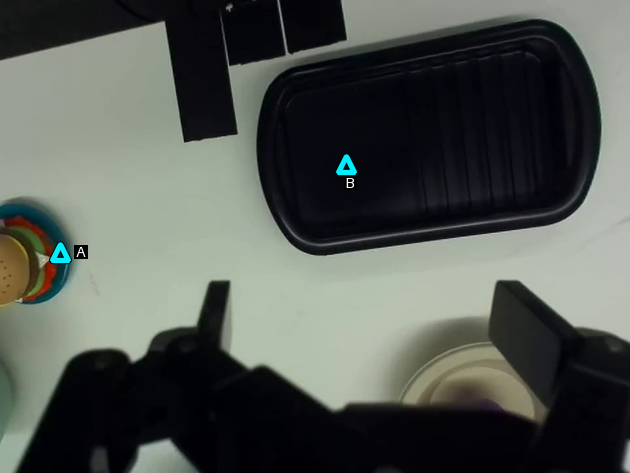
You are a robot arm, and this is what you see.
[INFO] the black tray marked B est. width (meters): 0.157
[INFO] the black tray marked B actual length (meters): 0.262
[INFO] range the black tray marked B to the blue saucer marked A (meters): 0.277
